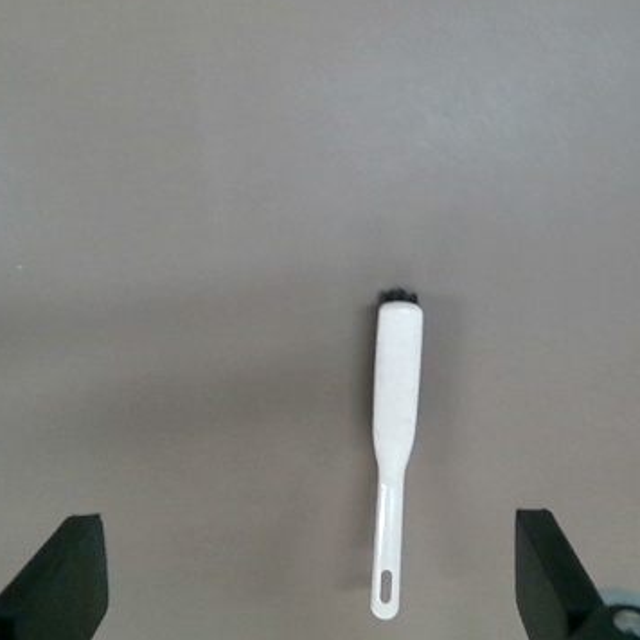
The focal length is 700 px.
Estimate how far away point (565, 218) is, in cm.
64.7
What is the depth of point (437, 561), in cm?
69.7
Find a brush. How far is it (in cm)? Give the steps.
Location: (398, 394)
Edge pixels: (383, 619), (401, 300)
Size in pixels = sqrt((401 - 383)^2 + (619 - 300)^2) = 320 px
Real size: about 29.8 cm
Depth = focal length * real size / size in pixels = 700 * 29.8 / 320 = 65.2 cm
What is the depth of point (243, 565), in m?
0.701
